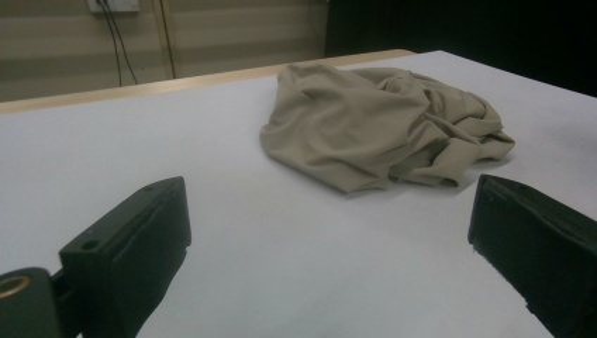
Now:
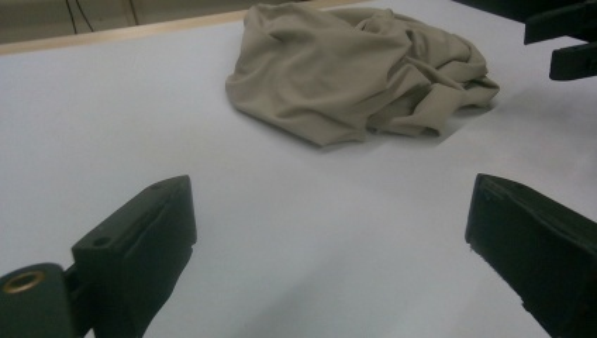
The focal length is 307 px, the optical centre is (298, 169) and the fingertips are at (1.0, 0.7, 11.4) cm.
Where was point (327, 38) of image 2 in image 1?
[353, 97]
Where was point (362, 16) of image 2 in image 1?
[384, 75]
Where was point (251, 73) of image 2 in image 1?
[284, 125]
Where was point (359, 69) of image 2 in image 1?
[382, 125]
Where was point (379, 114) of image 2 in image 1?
[400, 165]
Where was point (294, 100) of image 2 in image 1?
[323, 150]
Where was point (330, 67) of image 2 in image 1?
[356, 122]
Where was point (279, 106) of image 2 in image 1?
[309, 155]
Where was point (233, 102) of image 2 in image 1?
[266, 149]
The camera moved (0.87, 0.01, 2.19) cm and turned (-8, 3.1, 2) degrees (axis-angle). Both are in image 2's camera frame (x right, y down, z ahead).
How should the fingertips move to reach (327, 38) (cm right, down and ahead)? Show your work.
Same point in image 1: (353, 97)
Lens distortion: small
With the camera's turn undone = (353, 97) rotated by (8, -3.1, -2) degrees = (335, 49)
Disparity in y = 49 − 38 = 11 px
Pixels from centre = 49 − 169 = -120 px
Depth = (focal length × move down − pixels from centre × move ahead) ÷ disparity = (307 × 0.01 − (-120) × 2.19) ÷ 11 = (3.07 − (-262.8)) ÷ 11 = 265.87 ÷ 11 = 24.2 cm
Right of the camera = (x − centre x) × depth ÷ focal length = (327 − 298) × 24.2 ÷ 307 = 2.3 cm
Down from the camera = (y − centre y) × depth ÷ focal length = (38 − 169) × 24.2 ÷ 307 = -10.3 cm
From the fingertips = (right, down, depth) − fingertips = (2.3, -10.3, 24.2) − (1.0, 0.7, 11.4) = (1.3, -11.0, 12.8) cm
Between the fingers? no
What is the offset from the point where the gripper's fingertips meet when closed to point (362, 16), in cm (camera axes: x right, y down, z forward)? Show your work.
Same point in image 1: (384, 75)
Lens distortion: small
With the camera's turn undone = (384, 75) rotated by (8, -3.1, -2) degrees = (366, 25)
Disparity in y = 25 − 16 = 9 px, too small to triangulate
Estimated depth ≈ 31.6 cm
Right of the camera ≈ 6.6 cm
Down from the camera ≈ -15.9 cm
From the fingertips = (right, down, depth) − fingertips = (6.6, -15.9, 31.6) − (1.0, 0.7, 11.4) = (5.6, -16.6, 20.2) cm
Between the fingers? no
